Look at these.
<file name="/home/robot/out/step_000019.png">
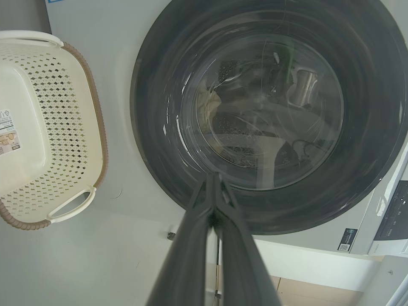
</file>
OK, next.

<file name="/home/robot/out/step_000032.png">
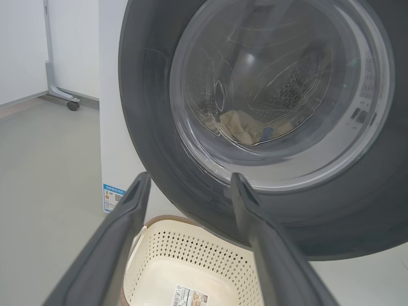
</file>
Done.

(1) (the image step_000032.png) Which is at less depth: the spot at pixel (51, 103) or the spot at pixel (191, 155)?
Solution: The spot at pixel (191, 155).
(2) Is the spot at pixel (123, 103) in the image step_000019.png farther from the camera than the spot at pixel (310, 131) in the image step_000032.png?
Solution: Yes.
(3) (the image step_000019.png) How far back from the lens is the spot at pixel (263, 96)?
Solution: ~0.395 m.
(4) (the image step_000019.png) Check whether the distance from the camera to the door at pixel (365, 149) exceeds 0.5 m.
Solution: No.
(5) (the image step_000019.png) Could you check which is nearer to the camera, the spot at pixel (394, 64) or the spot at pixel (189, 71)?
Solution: The spot at pixel (394, 64).
